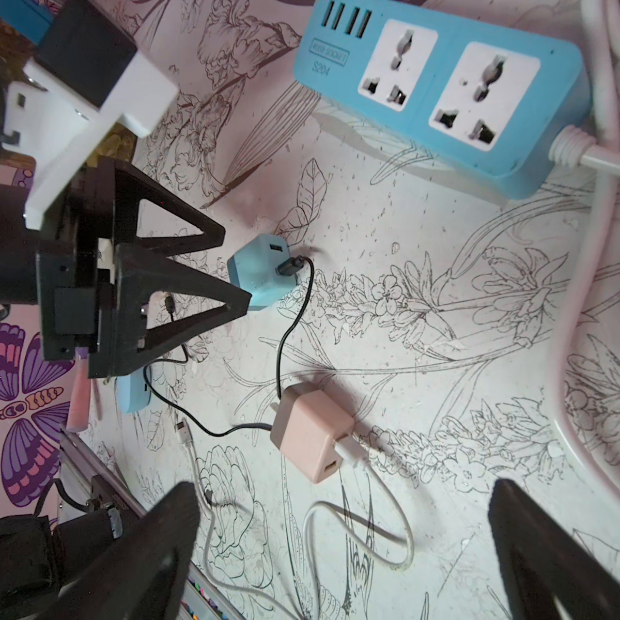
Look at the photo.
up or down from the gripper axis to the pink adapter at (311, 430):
down
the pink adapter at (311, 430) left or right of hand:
left
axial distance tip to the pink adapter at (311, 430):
9 cm
